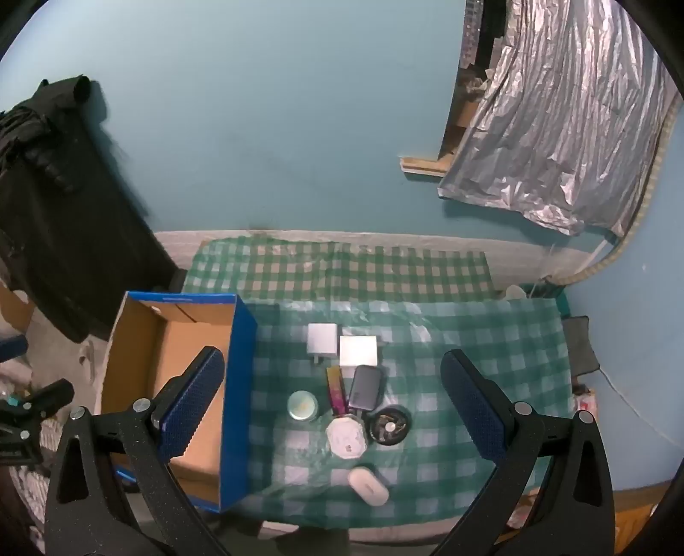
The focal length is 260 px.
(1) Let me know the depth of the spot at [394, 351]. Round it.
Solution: 42cm, roughly.
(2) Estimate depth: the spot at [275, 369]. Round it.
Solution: I'd estimate 41cm.
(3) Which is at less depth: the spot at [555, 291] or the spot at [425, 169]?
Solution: The spot at [425, 169] is the nearer one.
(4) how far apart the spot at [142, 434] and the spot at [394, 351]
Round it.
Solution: Somewhere around 41cm.
